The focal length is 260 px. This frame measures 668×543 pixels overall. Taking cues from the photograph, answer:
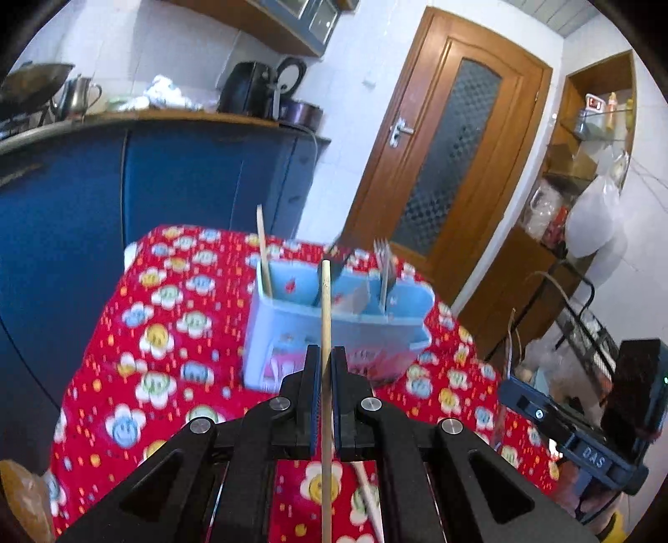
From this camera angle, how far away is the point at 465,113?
1.057 m

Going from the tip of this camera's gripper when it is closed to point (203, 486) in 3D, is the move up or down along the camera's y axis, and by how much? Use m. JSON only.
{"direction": "down", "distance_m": 0.018}

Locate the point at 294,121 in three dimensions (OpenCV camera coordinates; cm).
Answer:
(-17.9, -87.3, 116.2)

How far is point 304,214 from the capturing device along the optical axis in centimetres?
165.2

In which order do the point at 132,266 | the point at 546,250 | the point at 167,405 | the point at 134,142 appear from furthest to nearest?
the point at 546,250
the point at 134,142
the point at 132,266
the point at 167,405

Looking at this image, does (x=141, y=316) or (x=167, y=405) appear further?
(x=141, y=316)

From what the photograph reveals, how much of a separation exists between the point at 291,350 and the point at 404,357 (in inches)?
4.96

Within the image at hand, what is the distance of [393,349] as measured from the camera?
0.239 m

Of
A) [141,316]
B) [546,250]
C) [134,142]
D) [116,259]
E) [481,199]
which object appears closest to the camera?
[141,316]

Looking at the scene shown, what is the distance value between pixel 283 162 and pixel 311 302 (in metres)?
1.020

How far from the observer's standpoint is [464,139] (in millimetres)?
1136

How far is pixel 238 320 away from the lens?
298mm

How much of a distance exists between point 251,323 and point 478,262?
1.585 m

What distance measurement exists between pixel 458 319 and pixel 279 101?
5.465 feet

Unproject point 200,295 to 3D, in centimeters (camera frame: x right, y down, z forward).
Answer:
(-16.6, 1.3, 30.6)

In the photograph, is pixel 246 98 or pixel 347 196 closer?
pixel 246 98

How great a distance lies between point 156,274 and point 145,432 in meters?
0.224

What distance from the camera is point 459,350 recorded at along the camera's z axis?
0.401 meters

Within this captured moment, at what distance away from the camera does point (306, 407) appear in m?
0.080

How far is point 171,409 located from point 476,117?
5.526 ft

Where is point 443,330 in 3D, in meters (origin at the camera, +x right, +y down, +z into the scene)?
(0.202, 0.078, 0.417)

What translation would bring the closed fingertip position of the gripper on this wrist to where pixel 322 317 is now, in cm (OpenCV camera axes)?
(-0.3, -1.9, 0.1)

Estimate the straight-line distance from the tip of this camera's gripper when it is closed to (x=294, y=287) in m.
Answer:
0.120

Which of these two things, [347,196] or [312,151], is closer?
[312,151]

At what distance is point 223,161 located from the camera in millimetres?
704

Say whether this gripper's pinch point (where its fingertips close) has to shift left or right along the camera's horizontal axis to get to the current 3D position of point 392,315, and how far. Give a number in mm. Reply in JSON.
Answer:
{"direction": "right", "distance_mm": 78}

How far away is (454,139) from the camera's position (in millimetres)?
1152
